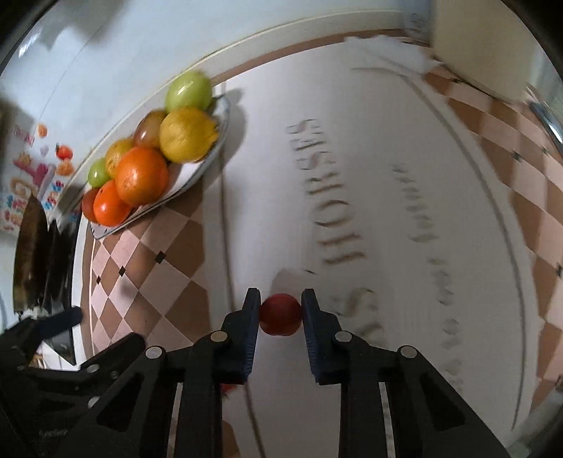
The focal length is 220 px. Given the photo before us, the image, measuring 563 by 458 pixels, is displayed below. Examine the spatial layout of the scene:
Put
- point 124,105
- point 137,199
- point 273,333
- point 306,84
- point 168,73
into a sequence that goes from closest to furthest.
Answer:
1. point 273,333
2. point 137,199
3. point 306,84
4. point 168,73
5. point 124,105

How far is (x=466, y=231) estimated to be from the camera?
0.378 ft

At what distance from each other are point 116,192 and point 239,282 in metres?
0.18

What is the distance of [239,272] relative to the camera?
167 millimetres

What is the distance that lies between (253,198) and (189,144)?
0.261 feet

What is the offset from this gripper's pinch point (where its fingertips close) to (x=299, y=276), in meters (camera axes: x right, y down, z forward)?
(0.013, -0.010, 0.021)

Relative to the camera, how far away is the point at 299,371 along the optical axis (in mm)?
130

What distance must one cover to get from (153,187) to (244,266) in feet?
0.41

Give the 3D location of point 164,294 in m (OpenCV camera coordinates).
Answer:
(-0.113, 0.054, 0.188)

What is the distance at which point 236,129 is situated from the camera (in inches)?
8.64

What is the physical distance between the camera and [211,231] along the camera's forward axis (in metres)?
0.19

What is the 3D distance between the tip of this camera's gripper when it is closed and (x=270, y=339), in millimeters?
38

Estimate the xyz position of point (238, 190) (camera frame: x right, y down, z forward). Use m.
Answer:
(-0.037, -0.044, 0.191)

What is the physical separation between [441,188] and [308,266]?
121mm

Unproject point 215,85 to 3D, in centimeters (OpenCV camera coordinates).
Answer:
(-10.4, -24.9, 27.8)

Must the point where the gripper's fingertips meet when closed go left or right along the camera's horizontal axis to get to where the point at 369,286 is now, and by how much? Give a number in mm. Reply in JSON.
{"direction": "right", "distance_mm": 58}

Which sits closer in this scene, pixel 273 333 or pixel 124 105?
pixel 273 333

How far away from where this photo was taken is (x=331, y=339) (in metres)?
0.07

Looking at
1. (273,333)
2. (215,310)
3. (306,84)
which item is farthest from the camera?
(306,84)

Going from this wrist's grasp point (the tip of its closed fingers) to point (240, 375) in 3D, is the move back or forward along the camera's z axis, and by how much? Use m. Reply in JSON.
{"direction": "back", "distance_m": 0.068}

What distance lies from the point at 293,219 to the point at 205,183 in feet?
0.34

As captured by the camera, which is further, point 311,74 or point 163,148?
point 311,74

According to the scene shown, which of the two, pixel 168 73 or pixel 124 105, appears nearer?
pixel 168 73

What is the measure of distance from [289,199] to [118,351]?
0.533 ft

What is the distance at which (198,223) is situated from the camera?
0.20 metres

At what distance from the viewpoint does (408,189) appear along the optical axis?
0.458 ft

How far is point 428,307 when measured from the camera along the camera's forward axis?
0.11 m
